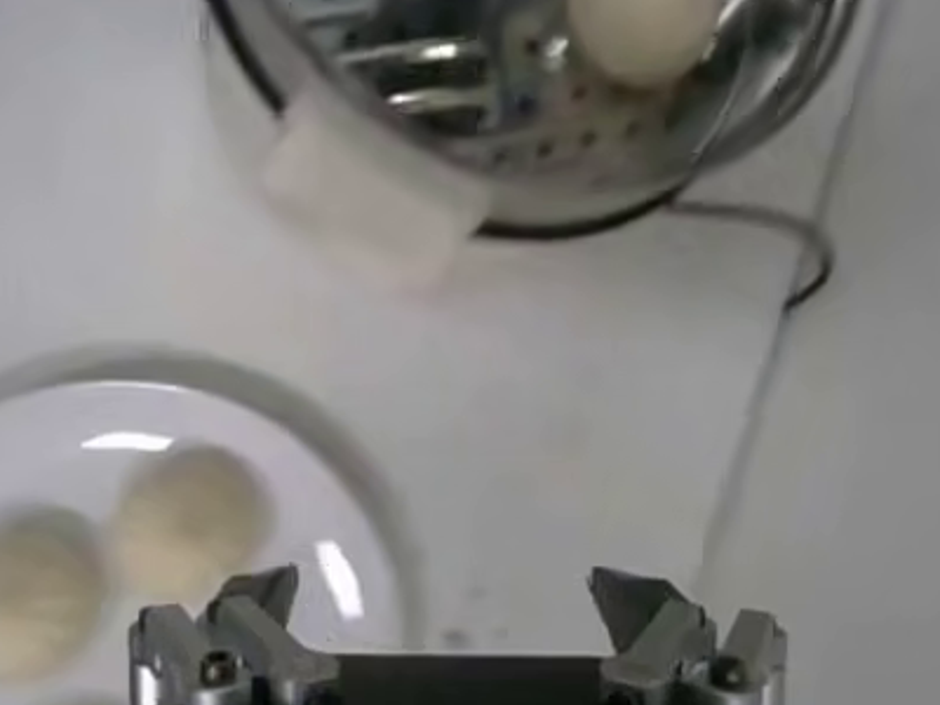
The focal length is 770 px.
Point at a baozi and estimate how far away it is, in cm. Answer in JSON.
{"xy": [191, 518], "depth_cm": 42.7}
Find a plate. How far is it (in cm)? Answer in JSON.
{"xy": [344, 518], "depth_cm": 43.8}
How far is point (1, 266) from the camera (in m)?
0.424
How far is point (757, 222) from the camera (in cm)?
53.5
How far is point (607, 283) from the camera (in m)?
0.504
